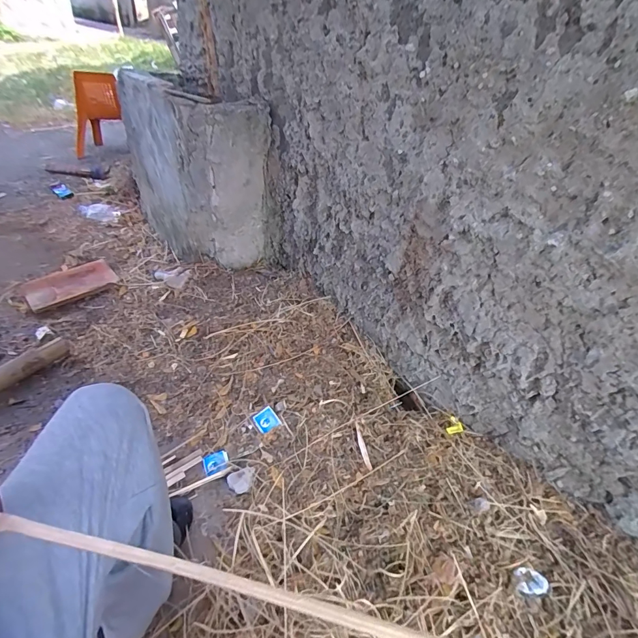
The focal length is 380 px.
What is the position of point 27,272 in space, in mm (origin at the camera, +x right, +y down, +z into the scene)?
(-1184, -190, 1539)

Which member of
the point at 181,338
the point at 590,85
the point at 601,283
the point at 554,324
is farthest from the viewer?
the point at 181,338

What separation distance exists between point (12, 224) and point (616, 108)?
2.215 meters

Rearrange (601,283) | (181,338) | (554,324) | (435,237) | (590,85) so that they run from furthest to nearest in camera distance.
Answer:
(181,338)
(435,237)
(554,324)
(601,283)
(590,85)

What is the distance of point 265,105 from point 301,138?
18.7 centimetres

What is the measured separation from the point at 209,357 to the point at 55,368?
0.458 meters

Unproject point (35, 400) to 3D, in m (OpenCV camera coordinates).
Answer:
(-0.791, 0.227, 1.057)

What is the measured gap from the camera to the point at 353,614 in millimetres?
273

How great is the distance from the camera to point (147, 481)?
512mm

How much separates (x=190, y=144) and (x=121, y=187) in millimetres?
986

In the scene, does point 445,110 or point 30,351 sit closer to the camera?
point 445,110

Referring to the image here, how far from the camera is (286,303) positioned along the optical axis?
1290 mm

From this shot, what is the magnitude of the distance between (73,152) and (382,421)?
244.0 cm

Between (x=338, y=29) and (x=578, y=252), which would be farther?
(x=338, y=29)

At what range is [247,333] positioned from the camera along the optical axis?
3.986ft

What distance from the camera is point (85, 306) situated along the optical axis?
1345 mm

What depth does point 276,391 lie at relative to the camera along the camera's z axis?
1086mm

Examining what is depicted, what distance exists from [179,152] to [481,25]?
934mm

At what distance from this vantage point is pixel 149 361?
116.7 centimetres

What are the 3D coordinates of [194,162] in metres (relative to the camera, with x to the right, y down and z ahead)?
(-0.411, -0.514, 1.245)

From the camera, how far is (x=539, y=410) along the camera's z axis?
0.846 meters

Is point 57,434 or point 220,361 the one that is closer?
point 57,434

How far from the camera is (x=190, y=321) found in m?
1.264
